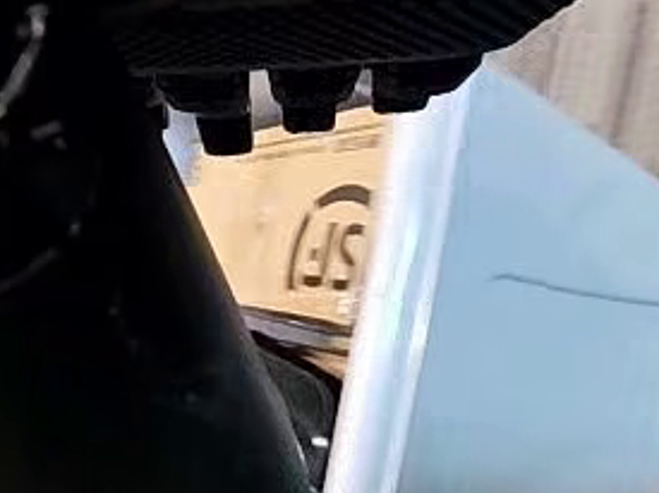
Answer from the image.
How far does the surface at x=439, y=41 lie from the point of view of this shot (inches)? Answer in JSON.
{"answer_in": 2.8}
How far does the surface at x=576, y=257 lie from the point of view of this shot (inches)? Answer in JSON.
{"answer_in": 15.5}
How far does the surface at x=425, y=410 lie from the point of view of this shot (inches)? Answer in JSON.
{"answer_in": 12.7}
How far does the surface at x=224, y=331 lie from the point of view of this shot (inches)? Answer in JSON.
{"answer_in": 2.5}
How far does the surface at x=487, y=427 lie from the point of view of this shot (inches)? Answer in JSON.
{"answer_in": 13.8}
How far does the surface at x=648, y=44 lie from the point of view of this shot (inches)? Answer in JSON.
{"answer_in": 31.8}
